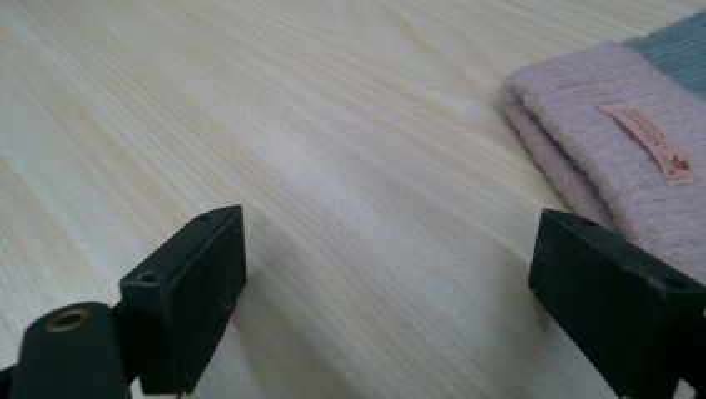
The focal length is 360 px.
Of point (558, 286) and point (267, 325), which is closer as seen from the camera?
point (558, 286)

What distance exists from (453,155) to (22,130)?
153 millimetres

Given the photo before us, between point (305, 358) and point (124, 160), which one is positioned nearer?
point (305, 358)

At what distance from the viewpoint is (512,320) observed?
0.097m

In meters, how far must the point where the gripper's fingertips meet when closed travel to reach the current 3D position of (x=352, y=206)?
0.010

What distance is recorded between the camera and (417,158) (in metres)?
0.123

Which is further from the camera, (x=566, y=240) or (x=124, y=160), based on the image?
(x=124, y=160)

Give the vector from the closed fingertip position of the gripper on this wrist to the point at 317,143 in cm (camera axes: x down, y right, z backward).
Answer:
(-2.6, -2.1, -1.3)

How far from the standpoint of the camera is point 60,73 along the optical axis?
0.143 metres

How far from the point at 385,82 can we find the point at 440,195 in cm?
5.3

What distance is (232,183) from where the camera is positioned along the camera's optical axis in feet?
0.387

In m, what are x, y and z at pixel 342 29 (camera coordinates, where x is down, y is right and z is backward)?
(-0.073, -0.004, -0.155)

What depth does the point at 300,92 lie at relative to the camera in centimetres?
13.7

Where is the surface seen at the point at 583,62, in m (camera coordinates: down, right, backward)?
(-0.046, 0.077, -0.120)

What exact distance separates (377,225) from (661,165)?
8.1 centimetres

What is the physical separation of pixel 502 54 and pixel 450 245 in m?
0.089

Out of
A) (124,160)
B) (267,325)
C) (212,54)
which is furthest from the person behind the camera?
(212,54)

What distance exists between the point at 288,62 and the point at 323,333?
10.5cm

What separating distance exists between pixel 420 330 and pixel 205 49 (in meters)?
0.136

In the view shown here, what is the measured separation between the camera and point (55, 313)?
0.187 ft

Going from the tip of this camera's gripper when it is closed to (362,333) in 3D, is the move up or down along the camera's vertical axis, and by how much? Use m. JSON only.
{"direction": "down", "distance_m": 0.029}

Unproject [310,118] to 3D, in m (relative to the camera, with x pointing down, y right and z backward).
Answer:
(-0.029, -0.015, -0.131)

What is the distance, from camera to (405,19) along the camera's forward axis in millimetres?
158

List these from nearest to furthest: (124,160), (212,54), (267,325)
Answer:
(267,325), (124,160), (212,54)

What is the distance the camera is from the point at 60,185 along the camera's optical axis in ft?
0.386

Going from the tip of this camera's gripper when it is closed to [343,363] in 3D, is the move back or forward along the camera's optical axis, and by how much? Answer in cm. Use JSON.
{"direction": "back", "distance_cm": 2.0}

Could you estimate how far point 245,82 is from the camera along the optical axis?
14.0 centimetres
